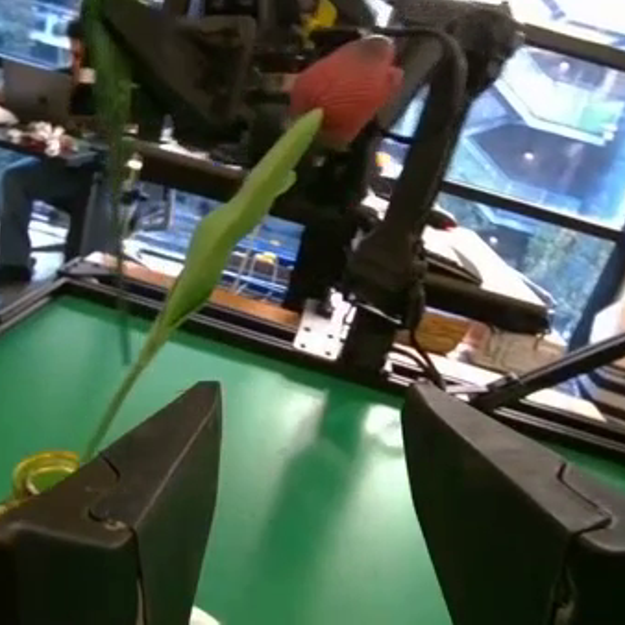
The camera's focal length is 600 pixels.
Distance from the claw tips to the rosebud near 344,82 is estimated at 8.6 inches.
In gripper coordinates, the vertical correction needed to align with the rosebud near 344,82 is 2.2 inches up.
